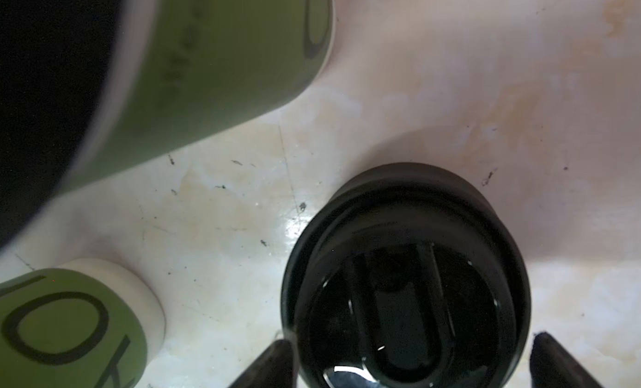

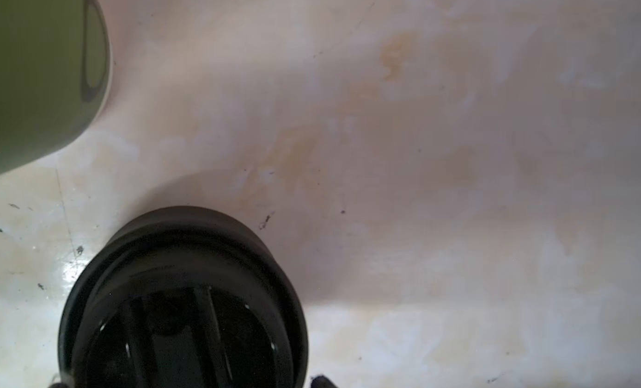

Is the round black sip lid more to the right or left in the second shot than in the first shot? left
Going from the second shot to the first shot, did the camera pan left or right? left
